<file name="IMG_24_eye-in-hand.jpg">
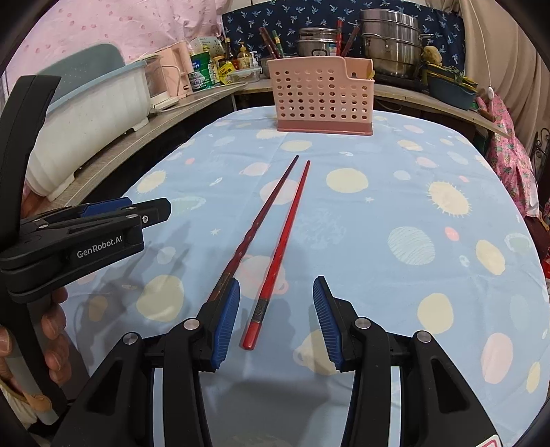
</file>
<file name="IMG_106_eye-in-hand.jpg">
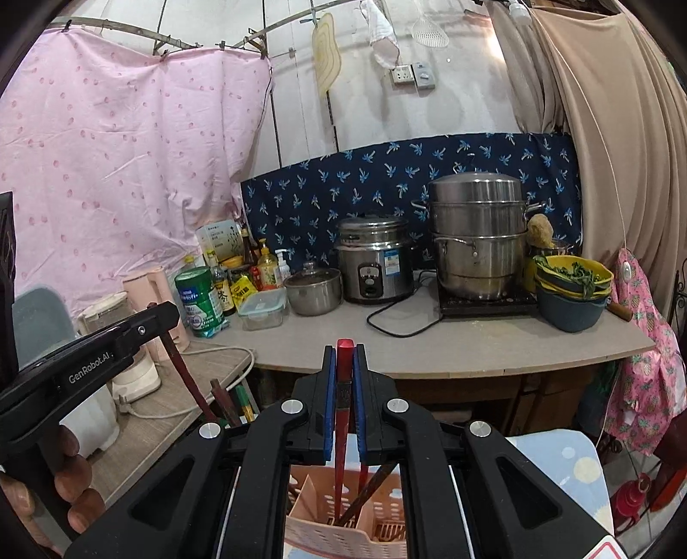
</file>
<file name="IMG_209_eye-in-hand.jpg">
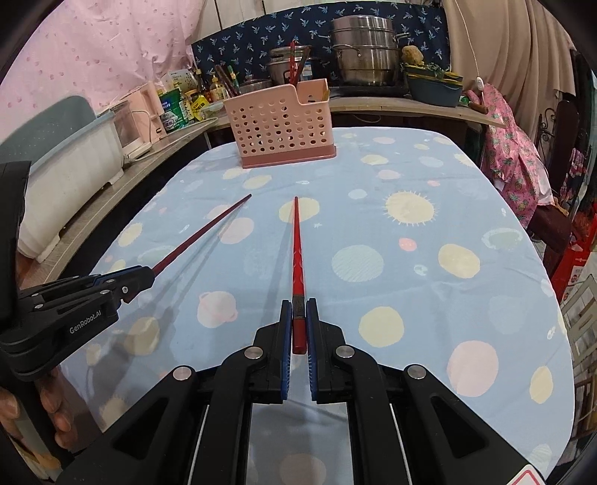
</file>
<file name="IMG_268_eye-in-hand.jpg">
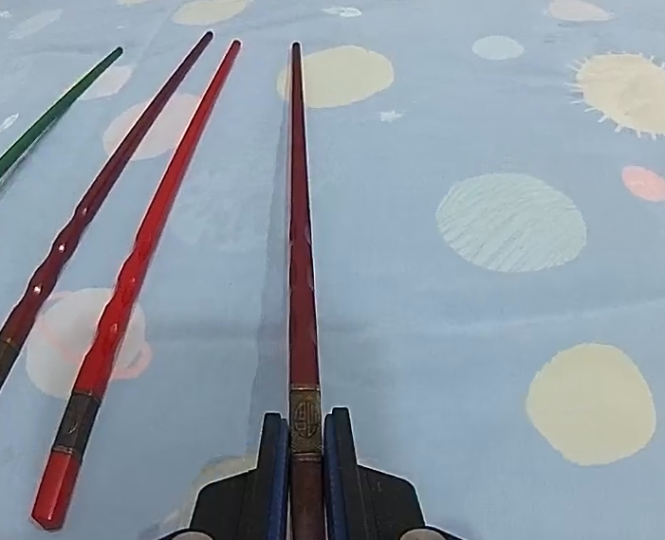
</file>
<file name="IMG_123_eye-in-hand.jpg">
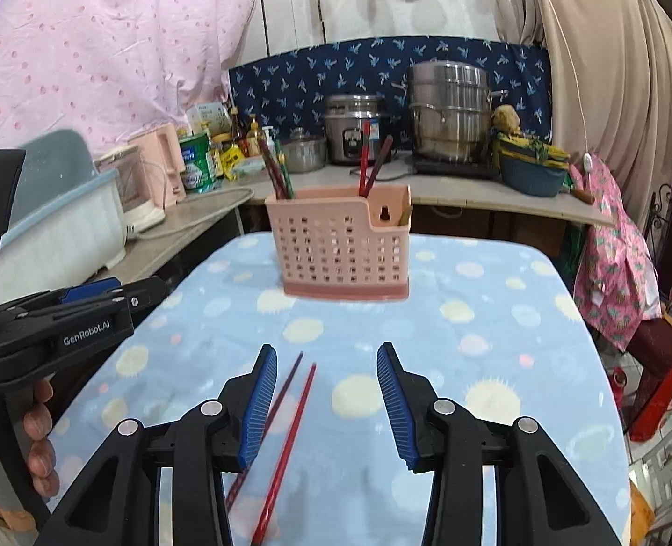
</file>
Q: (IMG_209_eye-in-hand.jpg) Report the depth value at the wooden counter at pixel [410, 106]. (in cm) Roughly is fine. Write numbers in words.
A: fifty-eight centimetres
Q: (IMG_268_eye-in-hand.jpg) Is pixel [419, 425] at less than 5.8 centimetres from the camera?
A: no
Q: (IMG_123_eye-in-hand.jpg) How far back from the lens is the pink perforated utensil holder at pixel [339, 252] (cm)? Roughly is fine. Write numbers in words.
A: thirty-eight centimetres
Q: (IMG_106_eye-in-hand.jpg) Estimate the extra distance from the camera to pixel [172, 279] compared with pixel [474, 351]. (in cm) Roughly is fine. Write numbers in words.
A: twenty-seven centimetres
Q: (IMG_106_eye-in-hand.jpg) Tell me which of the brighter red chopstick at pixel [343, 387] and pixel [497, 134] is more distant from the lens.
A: pixel [497, 134]
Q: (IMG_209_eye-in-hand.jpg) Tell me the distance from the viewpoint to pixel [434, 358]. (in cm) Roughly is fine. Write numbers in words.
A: thirteen centimetres
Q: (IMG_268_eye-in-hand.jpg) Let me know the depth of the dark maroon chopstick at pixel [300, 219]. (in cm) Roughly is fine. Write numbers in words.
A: nineteen centimetres
